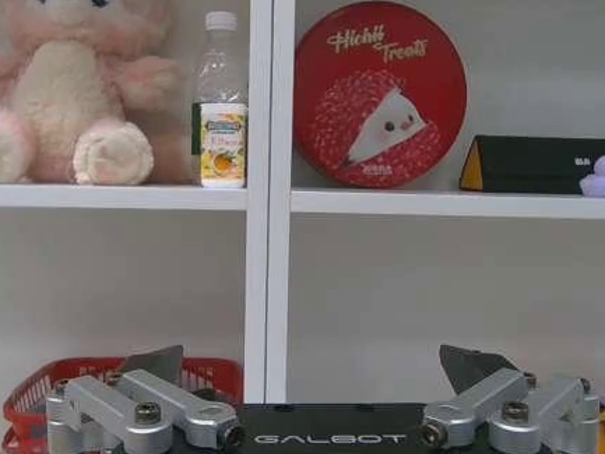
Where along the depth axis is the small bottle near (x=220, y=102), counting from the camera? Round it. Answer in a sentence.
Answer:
The depth is 55 centimeters.
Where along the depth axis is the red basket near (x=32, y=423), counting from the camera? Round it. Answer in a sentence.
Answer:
The depth is 54 centimeters.
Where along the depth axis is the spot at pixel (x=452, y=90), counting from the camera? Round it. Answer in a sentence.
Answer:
The depth is 65 centimeters.
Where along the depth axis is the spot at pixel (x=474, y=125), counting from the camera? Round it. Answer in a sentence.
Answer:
The depth is 73 centimeters.
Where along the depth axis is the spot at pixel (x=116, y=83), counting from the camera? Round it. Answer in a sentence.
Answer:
The depth is 60 centimeters.
